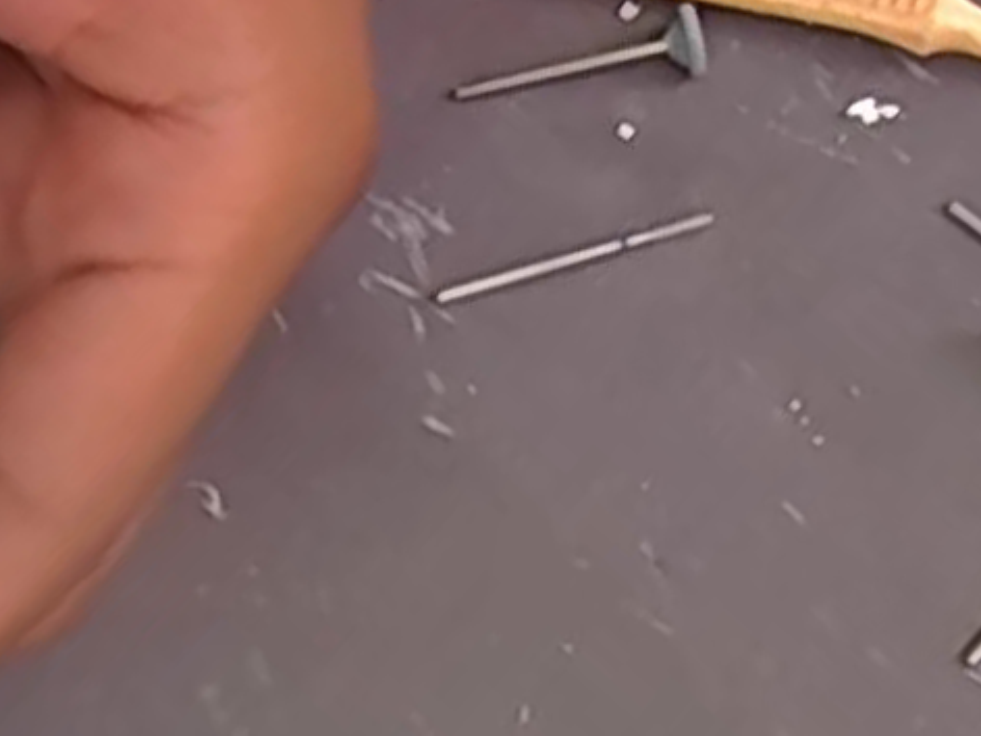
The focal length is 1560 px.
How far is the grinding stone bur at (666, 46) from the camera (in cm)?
24.3
